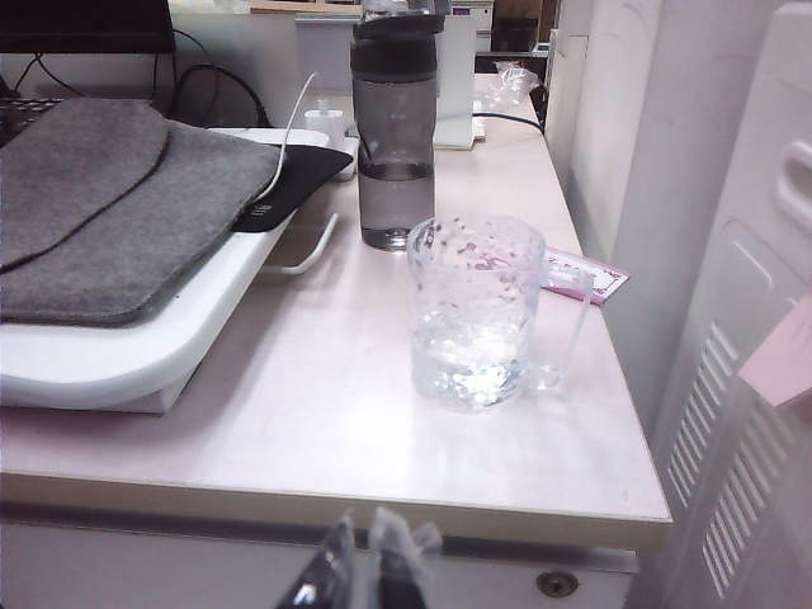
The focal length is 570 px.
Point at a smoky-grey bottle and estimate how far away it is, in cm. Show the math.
Pixel: (395, 141)
Edges: (358, 129), (434, 132)
Size in the image = √((434 - 358)² + (132 - 129)²) = 76 px
Real size ≈ 6.5 cm
Distance = focal length · real size / size in the image = 570 · 6.5 / 76 = 48.8 cm
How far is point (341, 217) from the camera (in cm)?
59.1
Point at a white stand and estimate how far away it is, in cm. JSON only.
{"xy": [122, 363], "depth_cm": 29.2}
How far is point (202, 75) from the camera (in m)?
0.72
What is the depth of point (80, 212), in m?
0.42
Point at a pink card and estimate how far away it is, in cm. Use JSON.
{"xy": [609, 279], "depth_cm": 47.0}
